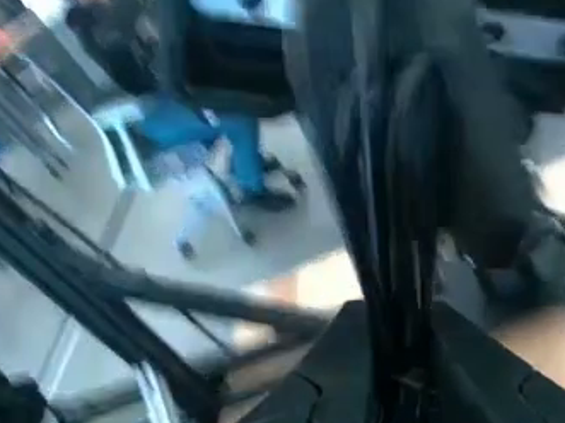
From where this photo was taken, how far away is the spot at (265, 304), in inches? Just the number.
22.0

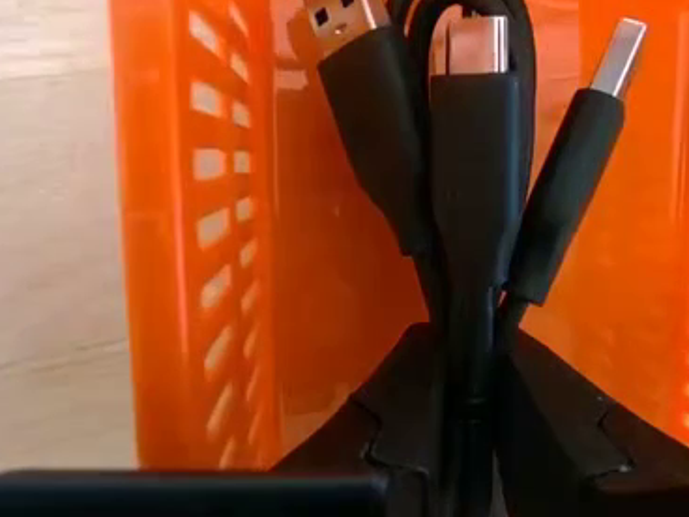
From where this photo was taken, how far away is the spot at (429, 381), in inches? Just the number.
3.2

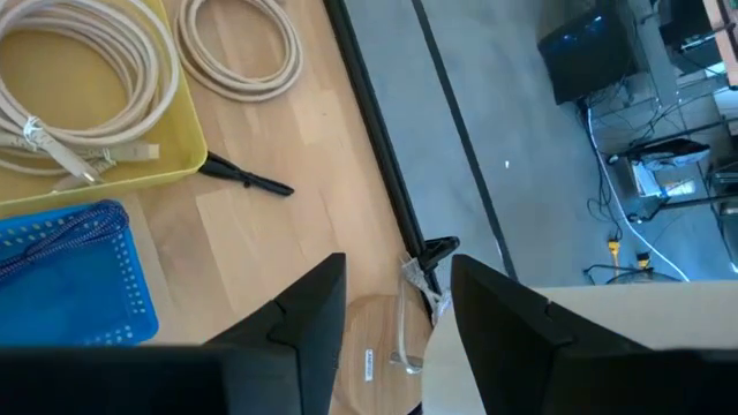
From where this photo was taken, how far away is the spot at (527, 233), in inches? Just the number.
82.3

